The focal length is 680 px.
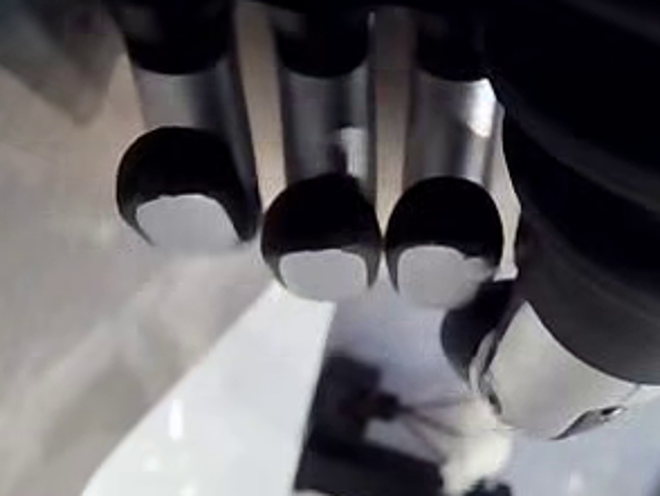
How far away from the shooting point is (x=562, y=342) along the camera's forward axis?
88mm

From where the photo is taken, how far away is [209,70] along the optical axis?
0.335 ft

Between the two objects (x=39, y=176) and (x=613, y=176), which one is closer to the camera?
(x=613, y=176)

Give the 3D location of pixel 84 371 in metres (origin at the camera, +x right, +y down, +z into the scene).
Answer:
(-0.036, 0.018, 0.099)

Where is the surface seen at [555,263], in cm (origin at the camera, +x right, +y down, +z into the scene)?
(2.5, 0.2, 7.3)

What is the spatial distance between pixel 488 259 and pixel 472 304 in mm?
18

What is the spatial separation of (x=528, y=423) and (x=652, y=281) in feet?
0.198

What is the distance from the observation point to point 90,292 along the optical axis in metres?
0.098

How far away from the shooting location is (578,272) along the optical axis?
7.0cm

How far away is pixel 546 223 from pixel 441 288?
0.041 m

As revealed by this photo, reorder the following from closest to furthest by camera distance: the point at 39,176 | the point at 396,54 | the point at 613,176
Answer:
the point at 613,176 → the point at 39,176 → the point at 396,54

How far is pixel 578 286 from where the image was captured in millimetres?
72

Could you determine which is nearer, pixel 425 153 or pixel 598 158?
pixel 598 158

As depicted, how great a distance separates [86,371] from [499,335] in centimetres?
6.3

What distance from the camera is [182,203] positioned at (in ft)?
0.319

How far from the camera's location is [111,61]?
101mm

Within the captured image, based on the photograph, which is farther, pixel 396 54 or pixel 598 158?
pixel 396 54

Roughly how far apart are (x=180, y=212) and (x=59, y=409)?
3.3 cm

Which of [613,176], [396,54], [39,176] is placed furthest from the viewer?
[396,54]

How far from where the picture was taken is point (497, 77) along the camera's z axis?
0.213 ft

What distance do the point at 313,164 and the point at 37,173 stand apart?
0.153 ft

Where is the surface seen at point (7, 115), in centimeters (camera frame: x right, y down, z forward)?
(-3.3, -1.3, 7.4)

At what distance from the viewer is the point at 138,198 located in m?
0.096
